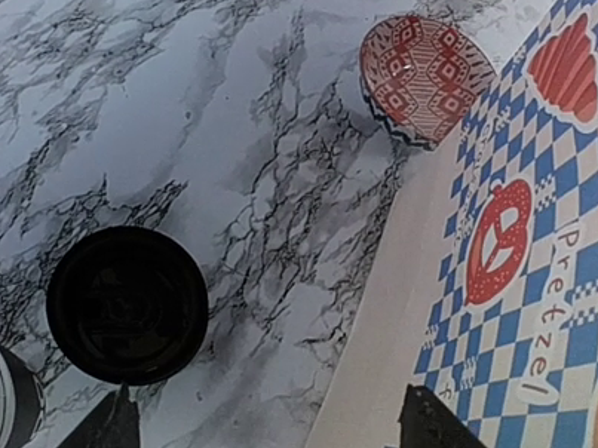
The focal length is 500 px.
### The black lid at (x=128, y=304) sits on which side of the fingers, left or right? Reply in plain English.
Left, judging by the image.

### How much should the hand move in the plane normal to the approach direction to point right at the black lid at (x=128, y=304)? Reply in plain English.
It's 80 mm to the left and 104 mm down.

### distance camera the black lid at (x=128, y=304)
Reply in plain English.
About 273 mm.

